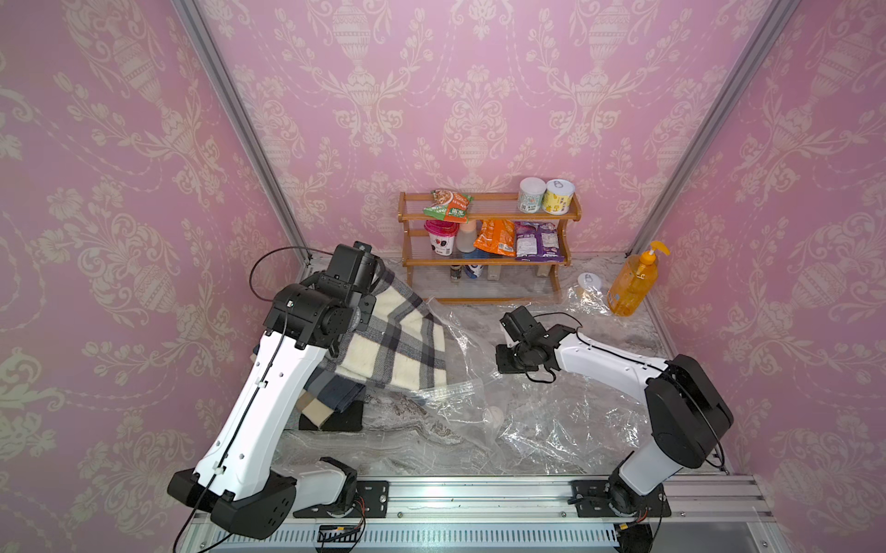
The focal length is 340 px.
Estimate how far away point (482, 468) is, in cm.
79.6
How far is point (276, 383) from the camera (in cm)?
39.3
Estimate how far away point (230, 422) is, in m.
0.389
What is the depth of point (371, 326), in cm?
71.8
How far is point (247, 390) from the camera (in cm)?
39.6
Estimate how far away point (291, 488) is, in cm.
44.5
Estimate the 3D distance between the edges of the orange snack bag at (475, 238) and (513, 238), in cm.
12.3
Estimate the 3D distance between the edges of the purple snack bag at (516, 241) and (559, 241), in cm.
12.7
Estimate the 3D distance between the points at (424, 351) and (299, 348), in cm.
44.7
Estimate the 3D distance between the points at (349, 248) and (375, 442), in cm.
56.6
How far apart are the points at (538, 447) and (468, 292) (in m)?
0.511
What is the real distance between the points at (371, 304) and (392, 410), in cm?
39.9
